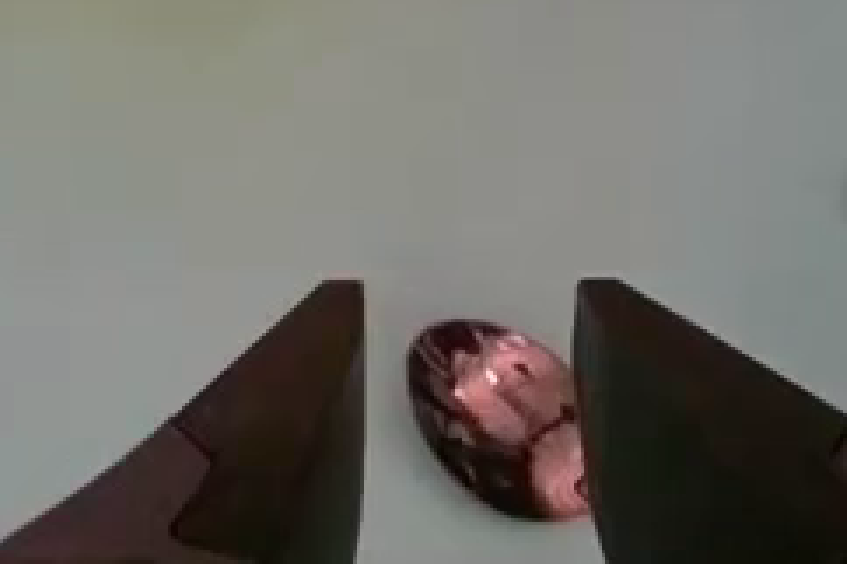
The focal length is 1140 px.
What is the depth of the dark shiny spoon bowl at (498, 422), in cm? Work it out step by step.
Physical size ≈ 4.3 cm
Opposite edges: (480, 319), (510, 513)
Apparent size = √((510 − 480)² + (513 − 319)²) = 196 px
Distance from the camera = focal length × physical size ÷ apparent size = 1140 × 4.3 ÷ 196 = 25.0 cm
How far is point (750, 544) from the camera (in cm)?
6.8
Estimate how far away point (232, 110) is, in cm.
30.7
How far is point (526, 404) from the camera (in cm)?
25.6
